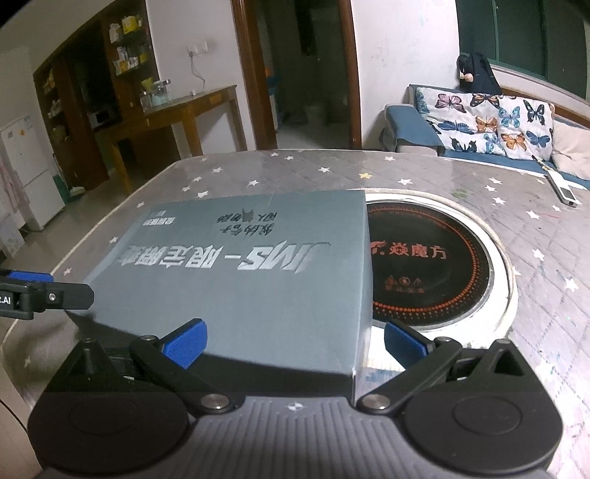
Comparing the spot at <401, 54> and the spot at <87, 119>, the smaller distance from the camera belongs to the spot at <401, 54>.
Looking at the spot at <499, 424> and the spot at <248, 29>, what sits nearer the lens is the spot at <499, 424>.
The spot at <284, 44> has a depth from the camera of 10 feet.
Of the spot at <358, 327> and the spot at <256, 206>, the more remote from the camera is the spot at <256, 206>.
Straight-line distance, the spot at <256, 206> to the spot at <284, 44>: 13 feet.
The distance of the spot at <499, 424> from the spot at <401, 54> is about 7 feet.
